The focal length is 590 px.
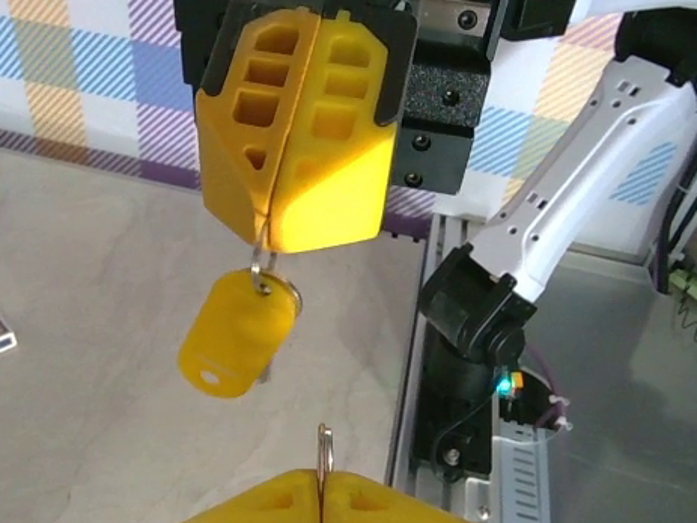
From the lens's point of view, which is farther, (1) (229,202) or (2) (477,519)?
(2) (477,519)

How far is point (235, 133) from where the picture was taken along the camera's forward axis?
138 millimetres

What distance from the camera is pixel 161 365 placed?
21.87 inches

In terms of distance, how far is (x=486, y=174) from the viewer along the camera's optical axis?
0.801 metres

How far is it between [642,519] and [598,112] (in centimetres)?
33.5

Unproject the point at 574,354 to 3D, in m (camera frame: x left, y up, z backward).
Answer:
(-0.244, -0.101, -0.649)

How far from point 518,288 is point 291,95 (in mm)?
365

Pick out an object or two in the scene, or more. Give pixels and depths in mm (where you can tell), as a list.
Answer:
- ring (324, 448)
- key (237, 333): 138 mm

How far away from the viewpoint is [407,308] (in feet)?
2.215

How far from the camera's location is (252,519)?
73 millimetres

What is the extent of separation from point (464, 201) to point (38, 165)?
23.44 inches

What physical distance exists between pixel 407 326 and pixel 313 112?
524 millimetres

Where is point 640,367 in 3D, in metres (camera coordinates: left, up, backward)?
(-0.314, -0.114, -0.647)

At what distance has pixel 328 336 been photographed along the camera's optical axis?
62.0 cm

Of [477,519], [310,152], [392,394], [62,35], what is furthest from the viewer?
[62,35]

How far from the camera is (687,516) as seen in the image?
0.507 metres

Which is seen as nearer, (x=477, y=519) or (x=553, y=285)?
(x=477, y=519)

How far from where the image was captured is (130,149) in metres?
0.882
